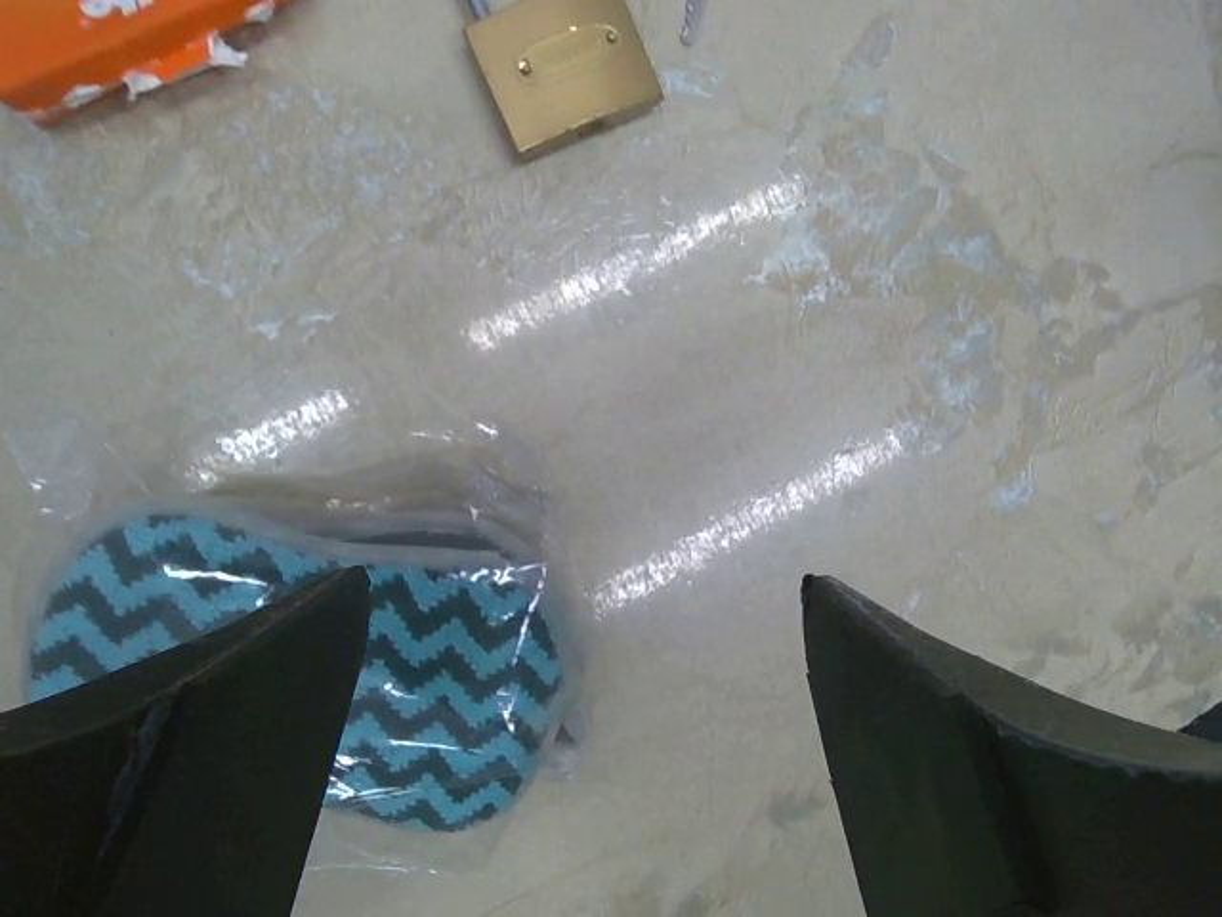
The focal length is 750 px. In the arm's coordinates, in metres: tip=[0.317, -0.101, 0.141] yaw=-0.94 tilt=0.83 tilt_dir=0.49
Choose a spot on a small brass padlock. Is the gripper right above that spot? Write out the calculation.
Small brass padlock: at (566, 67)
Spot straight below the gripper: (542, 521)
Offset right in the picture ≈ 0.005 m
Offset up in the picture ≈ 0.156 m
Picture right, in the arm's axes = (cos(yaw), sin(yaw)) = (cos(-0.94), sin(-0.94)) = (0.590, -0.808)
Picture up, in the arm's axes = (-sin(yaw), cos(yaw)) = (0.808, 0.590)
Move = offset right × picture right + offset up × picture up = 0.005 × (0.590, -0.808) + 0.156 × (0.808, 0.590) = (0.129, 0.088) m
New position = tip + move = (0.317, -0.101) + (0.129, 0.088) = (0.446, -0.013) m
Length of the move = √(0.129² + 0.088²) = 0.156 m
Lined up (within 0.02 m)? 0.156 ≥ 0.02, so no
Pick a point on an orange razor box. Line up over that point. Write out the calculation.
Orange razor box: at (69, 52)
Spot straight below the gripper: (542, 521)
Offset right in the picture ≈ -0.142 m
Offset up in the picture ≈ 0.142 m
Picture right, in the arm's axes = (cos(yaw), sin(yaw)) = (cos(-0.94), sin(-0.94)) = (0.590, -0.808)
Picture up, in the arm's axes = (-sin(yaw), cos(yaw)) = (0.808, 0.590)
Move = offset right × picture right + offset up × picture up = -0.142 × (0.590, -0.808) + 0.142 × (0.808, 0.590) = (0.031, 0.199) m
New position = tip + move = (0.317, -0.101) + (0.031, 0.199) = (0.348, 0.098) m
Length of the move = √(0.031² + 0.199²) = 0.201 m
Lined up before the move (within 0.02 m)? 0.201 ≥ 0.02, so no
